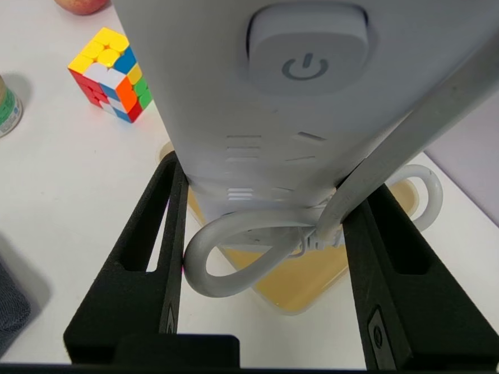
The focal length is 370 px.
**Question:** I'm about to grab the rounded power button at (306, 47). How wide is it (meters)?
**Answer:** About 0.019 m

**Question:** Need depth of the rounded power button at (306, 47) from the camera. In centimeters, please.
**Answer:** About 5.6 cm

